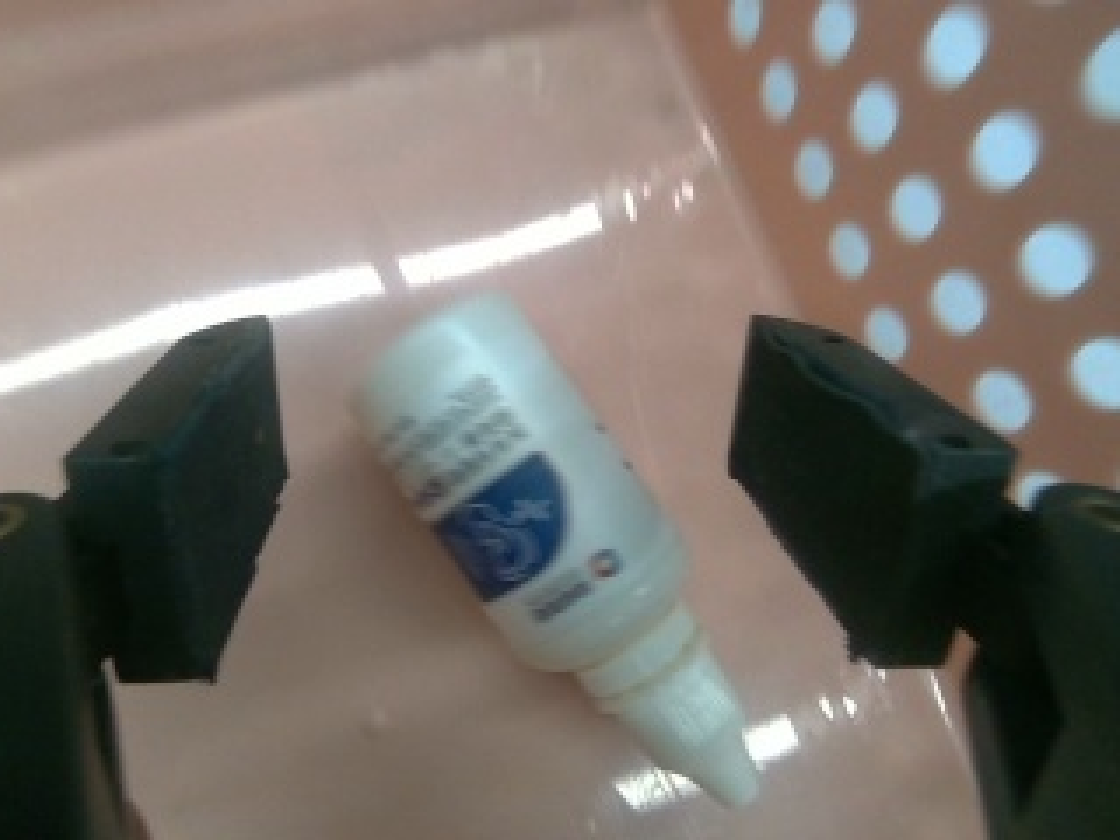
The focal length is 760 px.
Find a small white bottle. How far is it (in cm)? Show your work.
Location: (516, 481)
Opposite edges: (499, 622), (659, 508)
Apparent size = √((659 - 499)² + (622 - 508)²) = 196 px
True size ≈ 2.8 cm
Depth = focal length × true size / apparent size = 760 × 2.8 / 196 = 10.9 cm
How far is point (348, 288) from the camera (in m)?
0.134
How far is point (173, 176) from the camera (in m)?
0.134
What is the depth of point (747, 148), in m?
0.139
